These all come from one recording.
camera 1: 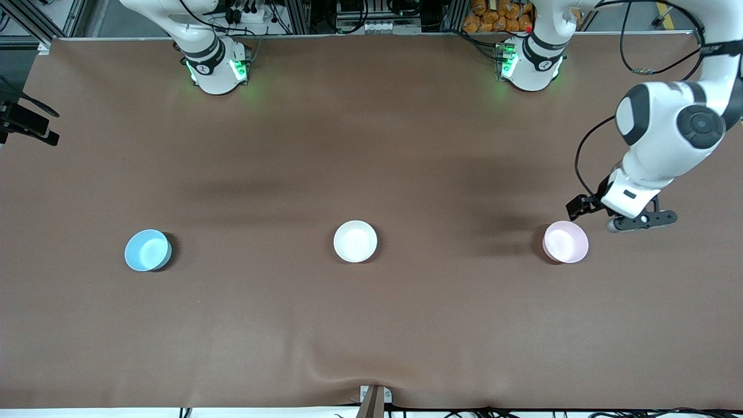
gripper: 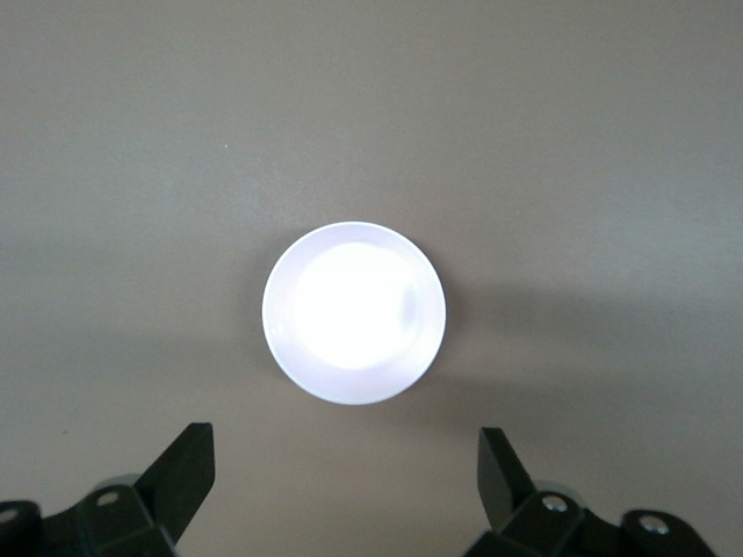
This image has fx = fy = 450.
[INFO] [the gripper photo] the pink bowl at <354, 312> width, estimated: 12 centimetres
